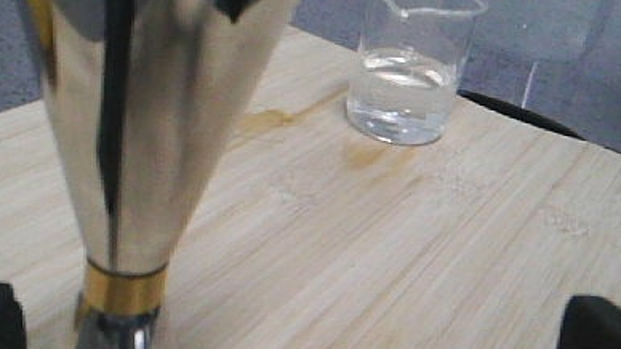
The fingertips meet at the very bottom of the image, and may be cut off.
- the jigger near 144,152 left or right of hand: left
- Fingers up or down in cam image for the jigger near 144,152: up
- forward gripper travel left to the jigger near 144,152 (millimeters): 11
